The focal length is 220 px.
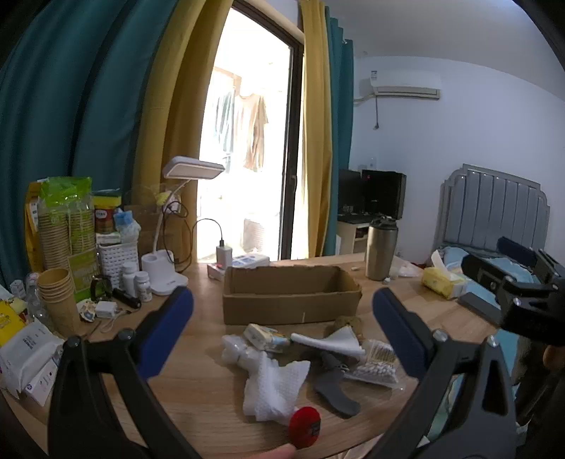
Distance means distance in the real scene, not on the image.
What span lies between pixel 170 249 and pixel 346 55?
2.173 m

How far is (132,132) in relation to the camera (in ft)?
1.794

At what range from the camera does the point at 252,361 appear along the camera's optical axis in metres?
0.247

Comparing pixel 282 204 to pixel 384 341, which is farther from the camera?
pixel 282 204

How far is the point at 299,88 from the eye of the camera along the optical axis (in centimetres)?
131.7

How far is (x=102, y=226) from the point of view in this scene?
35.2cm

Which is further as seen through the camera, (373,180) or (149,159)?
(373,180)

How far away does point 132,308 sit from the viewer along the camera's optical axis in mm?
346

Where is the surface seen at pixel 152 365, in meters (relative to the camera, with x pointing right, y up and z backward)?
(-0.050, -0.054, -0.061)

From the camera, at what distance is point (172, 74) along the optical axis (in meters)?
0.506

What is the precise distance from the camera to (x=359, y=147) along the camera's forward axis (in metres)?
2.215

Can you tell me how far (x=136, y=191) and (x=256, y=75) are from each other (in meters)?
1.645

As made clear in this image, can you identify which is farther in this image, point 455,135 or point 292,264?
point 455,135

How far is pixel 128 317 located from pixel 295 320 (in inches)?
12.87

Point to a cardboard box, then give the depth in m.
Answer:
[289, 299], 0.351 m

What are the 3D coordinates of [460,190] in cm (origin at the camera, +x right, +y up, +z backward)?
(180.3, 37.8, -159.1)

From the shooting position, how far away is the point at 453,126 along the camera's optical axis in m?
1.535

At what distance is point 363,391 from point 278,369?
0.123 m
